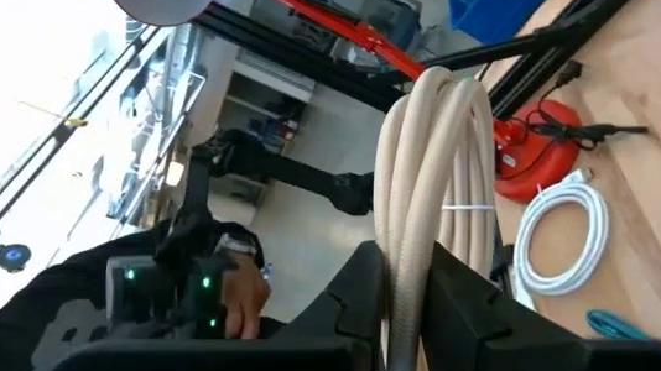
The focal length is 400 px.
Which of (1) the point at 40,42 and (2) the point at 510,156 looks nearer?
(2) the point at 510,156

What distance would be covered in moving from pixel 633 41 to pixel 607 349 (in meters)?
0.569

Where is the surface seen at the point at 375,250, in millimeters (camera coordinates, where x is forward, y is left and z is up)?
(95, -11, -16)

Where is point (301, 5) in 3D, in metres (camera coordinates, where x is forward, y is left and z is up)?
(0.501, 0.035, 0.224)

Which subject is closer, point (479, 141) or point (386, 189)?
point (386, 189)

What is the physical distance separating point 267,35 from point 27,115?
354.3cm

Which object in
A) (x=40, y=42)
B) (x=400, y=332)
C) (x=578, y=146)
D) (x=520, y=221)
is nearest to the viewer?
(x=400, y=332)

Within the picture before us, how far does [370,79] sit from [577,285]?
0.396 metres

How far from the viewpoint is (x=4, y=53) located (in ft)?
9.671

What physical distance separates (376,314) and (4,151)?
3982mm

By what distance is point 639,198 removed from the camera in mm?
378

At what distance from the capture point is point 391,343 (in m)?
0.087

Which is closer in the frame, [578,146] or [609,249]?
[609,249]

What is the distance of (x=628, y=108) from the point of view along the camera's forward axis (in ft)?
1.400

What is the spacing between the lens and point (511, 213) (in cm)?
54.3

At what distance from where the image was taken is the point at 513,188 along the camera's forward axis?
0.530 meters

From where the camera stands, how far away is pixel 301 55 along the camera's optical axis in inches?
23.59

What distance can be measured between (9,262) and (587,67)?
4.617 meters

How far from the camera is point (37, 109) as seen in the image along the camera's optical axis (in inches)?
132.33

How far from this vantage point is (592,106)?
0.477m

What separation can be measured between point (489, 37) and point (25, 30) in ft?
10.631

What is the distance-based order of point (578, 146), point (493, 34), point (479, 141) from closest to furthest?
point (479, 141) → point (578, 146) → point (493, 34)

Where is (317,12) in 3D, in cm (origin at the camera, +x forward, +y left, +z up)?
(50.5, 1.5, 21.7)
